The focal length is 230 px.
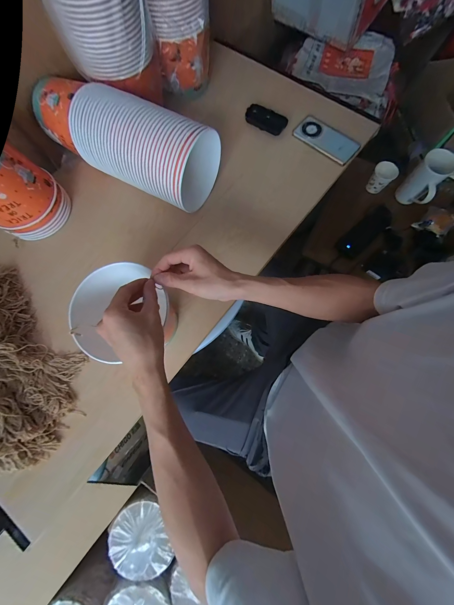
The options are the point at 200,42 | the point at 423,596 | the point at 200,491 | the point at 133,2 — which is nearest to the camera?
the point at 423,596

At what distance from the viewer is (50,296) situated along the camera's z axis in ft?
1.722

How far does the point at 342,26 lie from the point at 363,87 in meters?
0.211

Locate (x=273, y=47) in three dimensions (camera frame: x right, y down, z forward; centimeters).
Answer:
(18.2, -100.4, 90.7)

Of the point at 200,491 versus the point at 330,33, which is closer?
the point at 200,491

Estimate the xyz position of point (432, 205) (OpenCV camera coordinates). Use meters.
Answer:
(0.660, -0.310, 0.740)

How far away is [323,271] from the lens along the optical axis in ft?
2.413

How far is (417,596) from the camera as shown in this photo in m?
0.134

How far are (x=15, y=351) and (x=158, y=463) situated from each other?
1.333 feet

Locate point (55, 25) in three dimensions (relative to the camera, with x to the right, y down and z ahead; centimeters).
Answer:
(-32.1, -52.1, 43.3)

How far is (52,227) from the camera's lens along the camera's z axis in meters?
0.552

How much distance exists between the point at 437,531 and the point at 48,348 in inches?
24.40

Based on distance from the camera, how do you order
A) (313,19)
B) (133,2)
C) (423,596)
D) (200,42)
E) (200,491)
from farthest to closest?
(313,19) → (200,42) → (133,2) → (200,491) → (423,596)

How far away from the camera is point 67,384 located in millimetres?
474

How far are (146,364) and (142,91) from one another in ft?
2.013

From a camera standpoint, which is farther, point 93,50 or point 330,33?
point 330,33

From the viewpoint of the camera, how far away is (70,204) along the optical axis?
1.888 feet

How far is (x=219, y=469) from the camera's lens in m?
0.778

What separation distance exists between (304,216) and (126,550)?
91.9 centimetres

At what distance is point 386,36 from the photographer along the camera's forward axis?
2.873 feet

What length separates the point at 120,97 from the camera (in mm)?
447

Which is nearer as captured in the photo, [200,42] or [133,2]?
[133,2]

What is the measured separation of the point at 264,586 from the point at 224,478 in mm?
658
